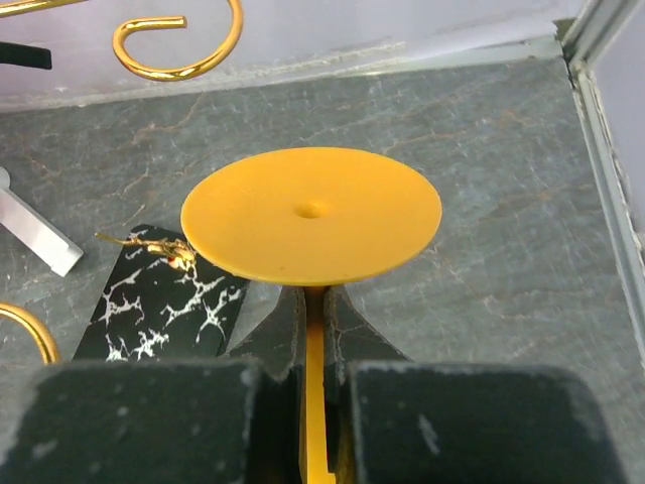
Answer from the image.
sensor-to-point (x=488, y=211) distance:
39.4 centimeters
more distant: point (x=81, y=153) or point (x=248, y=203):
Point (x=81, y=153)
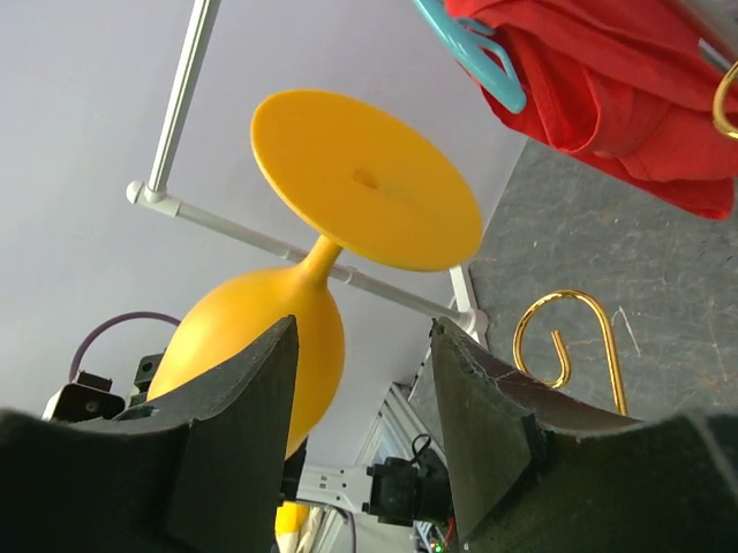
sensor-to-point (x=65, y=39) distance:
65.0 centimeters
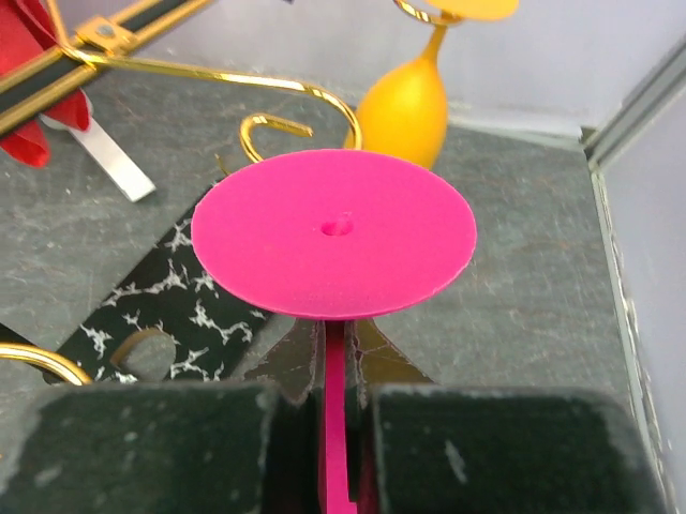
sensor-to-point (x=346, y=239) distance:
10.6 centimeters
